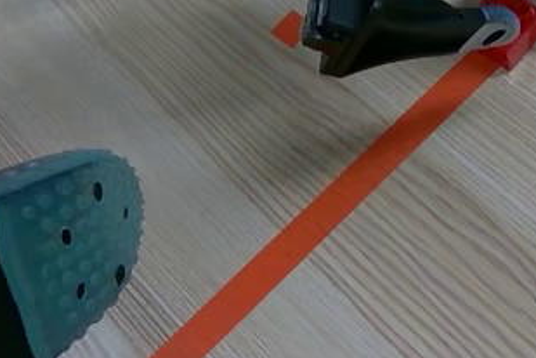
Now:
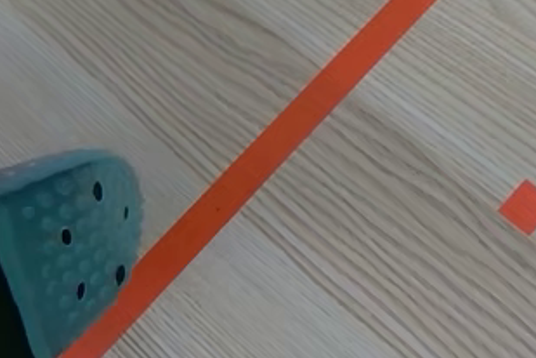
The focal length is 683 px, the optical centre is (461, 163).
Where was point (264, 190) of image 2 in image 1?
[332, 239]
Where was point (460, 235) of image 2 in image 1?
[517, 294]
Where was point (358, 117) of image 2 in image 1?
[424, 174]
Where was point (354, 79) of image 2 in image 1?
[421, 136]
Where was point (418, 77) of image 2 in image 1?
[483, 138]
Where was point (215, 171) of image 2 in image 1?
[286, 217]
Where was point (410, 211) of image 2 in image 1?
[470, 267]
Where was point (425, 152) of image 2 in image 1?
[487, 211]
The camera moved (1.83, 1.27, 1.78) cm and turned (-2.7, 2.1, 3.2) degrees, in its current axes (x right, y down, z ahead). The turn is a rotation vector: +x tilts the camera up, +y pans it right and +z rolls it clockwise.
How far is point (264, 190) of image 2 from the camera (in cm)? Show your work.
Match in image 1: (332, 239)
Lens distortion: small
Corrected for the turn = (332, 239) rotated by (2.7, -2.1, -3.2) degrees = (310, 215)
Disparity in x = 310 - 264 = 46 px
Pixels from centre = 310 - 461 = -151 px
Depth = (focal length * move right - pixels from centre * move ahead) / disparity = (683 * 1.83 - (-151) * 1.78) / 46 = (1249.89 - (-268.78)) / 46 = 1518.67 / 46 = 33.0 cm
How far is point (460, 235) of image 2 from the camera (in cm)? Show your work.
Match in image 1: (517, 294)
Lens distortion: small
Corrected for the turn = (517, 294) rotated by (2.7, -2.1, -3.2) degrees = (498, 258)
Disparity in x = 498 - 460 = 38 px
Pixels from centre = 498 - 461 = 37 px
Depth = (focal length * move right - pixels from centre * move ahead) / disparity = (683 * 1.83 - 37 * 1.78) / 38 = (1249.89 - 65.86) / 38 = 1184.03 / 38 = 31.2 cm
